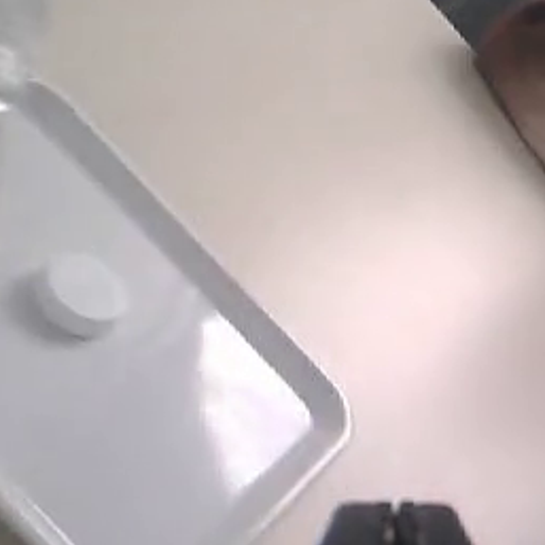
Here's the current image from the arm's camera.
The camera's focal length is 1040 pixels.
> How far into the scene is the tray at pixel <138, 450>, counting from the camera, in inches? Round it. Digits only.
17
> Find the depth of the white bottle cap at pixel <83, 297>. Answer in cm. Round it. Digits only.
46
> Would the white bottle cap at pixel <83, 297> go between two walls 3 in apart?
yes
